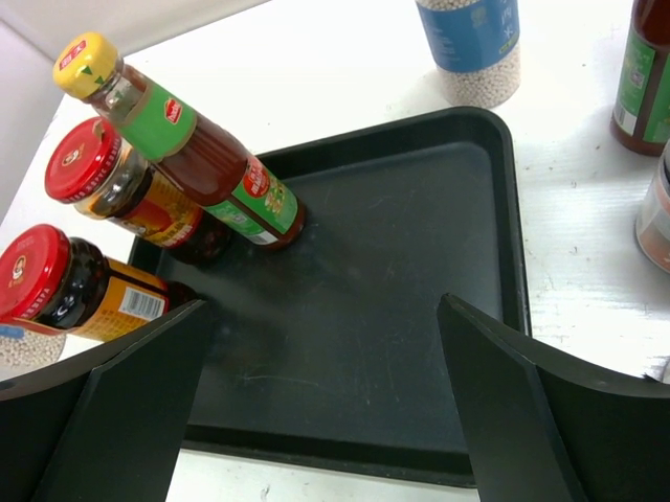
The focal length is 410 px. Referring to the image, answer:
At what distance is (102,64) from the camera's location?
19.6cm

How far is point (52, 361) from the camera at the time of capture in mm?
402

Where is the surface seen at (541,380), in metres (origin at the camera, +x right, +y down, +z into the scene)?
(0.038, 0.023, 0.075)

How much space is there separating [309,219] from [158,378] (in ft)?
0.804

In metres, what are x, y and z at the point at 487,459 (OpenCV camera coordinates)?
(0.038, 0.052, 0.103)

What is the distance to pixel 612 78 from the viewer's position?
27.5 cm

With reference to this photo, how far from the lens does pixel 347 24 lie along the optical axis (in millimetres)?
423

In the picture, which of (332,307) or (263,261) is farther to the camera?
(263,261)

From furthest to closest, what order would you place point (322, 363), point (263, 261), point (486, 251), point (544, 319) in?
1. point (263, 261)
2. point (322, 363)
3. point (486, 251)
4. point (544, 319)

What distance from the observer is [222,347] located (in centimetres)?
33.1

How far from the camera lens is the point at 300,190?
35.9 cm

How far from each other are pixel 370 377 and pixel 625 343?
0.476 ft

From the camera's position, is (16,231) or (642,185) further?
(16,231)

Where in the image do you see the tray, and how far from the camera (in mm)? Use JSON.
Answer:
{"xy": [419, 263], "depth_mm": 284}

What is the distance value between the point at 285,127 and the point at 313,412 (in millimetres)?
266

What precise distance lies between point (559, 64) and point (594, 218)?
127 mm

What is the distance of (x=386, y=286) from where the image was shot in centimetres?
28.8

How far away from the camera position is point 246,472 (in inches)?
11.10
